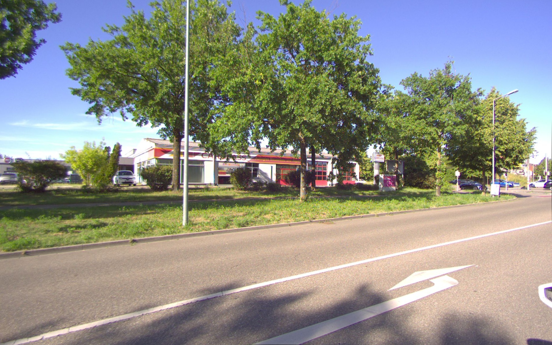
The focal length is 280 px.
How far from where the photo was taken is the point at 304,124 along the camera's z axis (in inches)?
465

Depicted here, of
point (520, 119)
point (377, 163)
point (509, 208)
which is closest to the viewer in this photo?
point (509, 208)

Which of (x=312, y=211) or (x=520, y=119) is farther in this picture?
(x=520, y=119)

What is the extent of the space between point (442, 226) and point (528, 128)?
76.5 feet

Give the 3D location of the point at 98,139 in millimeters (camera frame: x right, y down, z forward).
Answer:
(-16339, -3092, 25727)

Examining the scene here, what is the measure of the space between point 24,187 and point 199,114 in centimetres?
1038

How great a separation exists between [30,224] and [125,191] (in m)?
10.8

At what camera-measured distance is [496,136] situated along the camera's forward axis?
24220mm

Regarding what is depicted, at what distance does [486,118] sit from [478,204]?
38.3ft

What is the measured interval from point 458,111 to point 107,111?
25.0 m

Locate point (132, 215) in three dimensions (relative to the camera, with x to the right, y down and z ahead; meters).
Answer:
(-5.18, 1.39, 10.07)

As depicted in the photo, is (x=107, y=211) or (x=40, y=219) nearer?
(x=40, y=219)

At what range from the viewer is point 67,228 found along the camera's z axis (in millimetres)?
7468

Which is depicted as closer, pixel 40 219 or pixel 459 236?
pixel 459 236

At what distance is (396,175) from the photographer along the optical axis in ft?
105

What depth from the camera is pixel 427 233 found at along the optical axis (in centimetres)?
795

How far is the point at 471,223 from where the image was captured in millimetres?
9926

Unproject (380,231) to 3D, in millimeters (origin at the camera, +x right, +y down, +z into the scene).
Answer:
(2987, 1600, 8240)

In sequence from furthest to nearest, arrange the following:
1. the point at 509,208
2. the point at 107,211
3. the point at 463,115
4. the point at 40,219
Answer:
the point at 463,115 > the point at 509,208 > the point at 107,211 > the point at 40,219

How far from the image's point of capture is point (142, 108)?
1482 centimetres

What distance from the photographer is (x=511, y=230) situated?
8.47 meters

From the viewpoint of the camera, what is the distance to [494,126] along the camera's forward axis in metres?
24.7

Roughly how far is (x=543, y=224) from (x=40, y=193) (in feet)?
74.3
